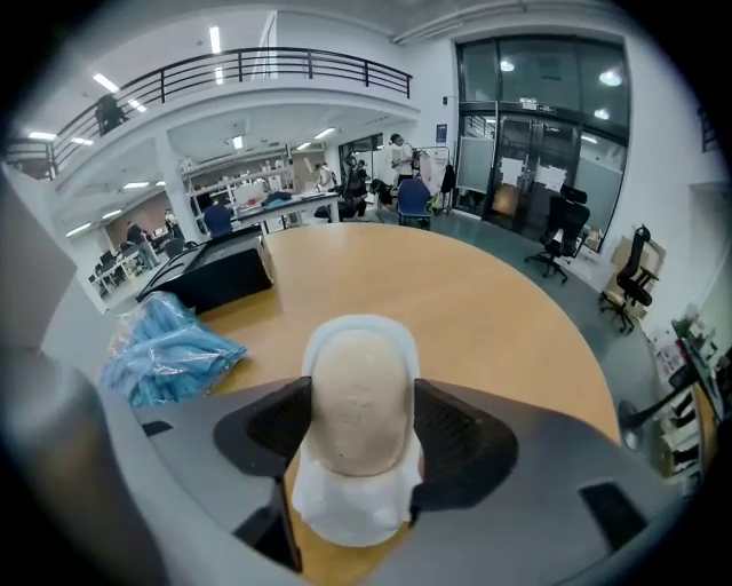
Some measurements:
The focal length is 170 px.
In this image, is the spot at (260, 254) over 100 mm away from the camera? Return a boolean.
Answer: true
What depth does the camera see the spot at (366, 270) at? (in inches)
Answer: 13 in
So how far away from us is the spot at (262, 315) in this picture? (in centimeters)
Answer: 24 cm
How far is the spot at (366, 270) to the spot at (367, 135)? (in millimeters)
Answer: 5840 mm
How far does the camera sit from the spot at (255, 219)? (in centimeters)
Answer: 99 cm
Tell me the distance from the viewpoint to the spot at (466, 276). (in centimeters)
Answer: 30 cm
